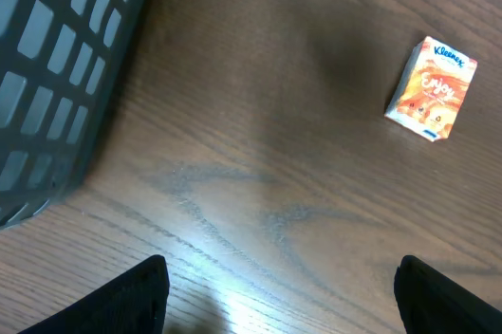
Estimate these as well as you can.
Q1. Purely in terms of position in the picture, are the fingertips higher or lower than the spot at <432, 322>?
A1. higher

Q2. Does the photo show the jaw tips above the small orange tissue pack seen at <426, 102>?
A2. no

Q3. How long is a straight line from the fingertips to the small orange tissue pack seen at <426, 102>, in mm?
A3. 211mm

